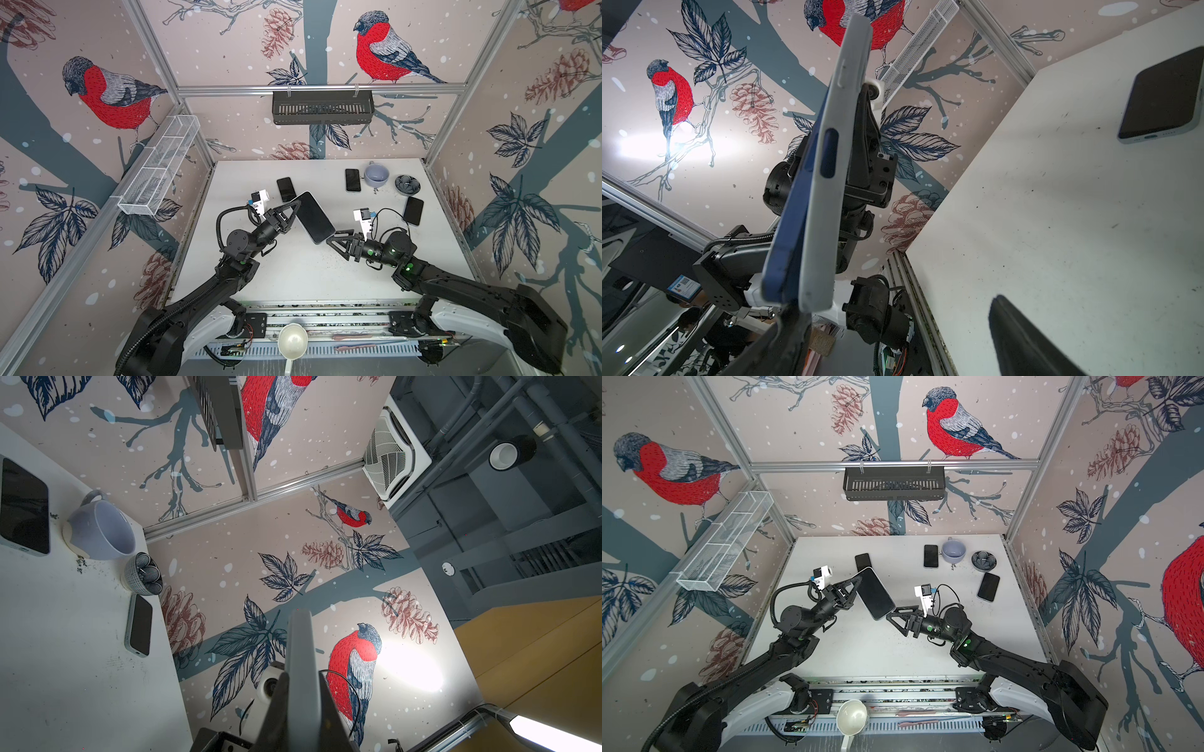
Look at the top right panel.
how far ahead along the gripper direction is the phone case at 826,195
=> 0.2 in
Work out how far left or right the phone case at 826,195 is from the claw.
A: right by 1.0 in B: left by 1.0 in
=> B
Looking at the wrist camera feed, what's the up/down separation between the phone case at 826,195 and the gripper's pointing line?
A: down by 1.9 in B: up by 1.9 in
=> B
